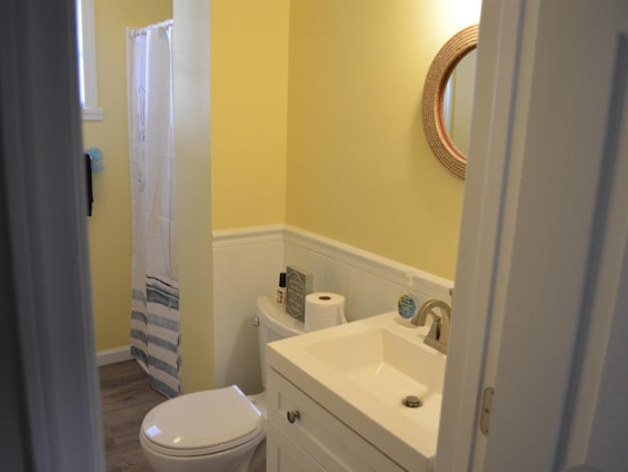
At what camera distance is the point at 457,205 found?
5.26ft

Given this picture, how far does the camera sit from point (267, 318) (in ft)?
6.68

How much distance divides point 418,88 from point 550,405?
1.14 meters

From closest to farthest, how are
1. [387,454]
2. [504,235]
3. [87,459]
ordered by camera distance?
[87,459]
[504,235]
[387,454]

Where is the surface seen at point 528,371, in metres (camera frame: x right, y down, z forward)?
(0.33, 0.21, 0.83)

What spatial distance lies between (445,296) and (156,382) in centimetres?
188

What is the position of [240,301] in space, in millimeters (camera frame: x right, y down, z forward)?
(-309, 274, 2273)

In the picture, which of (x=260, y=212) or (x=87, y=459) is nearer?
(x=87, y=459)

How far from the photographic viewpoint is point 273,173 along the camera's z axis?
229 centimetres

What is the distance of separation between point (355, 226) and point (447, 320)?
1.96 ft

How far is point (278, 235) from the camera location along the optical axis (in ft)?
7.73

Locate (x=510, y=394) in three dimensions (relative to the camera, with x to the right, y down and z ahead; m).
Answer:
(0.32, 0.25, 0.86)

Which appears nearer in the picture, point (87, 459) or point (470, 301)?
point (87, 459)

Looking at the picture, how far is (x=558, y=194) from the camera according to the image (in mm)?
762

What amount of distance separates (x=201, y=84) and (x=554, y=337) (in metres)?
1.71

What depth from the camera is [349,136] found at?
6.47 ft

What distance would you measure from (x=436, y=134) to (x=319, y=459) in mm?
980

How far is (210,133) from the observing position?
2.08 meters

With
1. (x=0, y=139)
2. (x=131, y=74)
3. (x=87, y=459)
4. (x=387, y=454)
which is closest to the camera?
(x=0, y=139)

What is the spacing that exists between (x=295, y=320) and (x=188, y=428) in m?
0.52

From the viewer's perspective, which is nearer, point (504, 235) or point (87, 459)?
point (87, 459)

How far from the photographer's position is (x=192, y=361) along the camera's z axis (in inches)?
96.3

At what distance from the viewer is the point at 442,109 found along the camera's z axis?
1617 millimetres
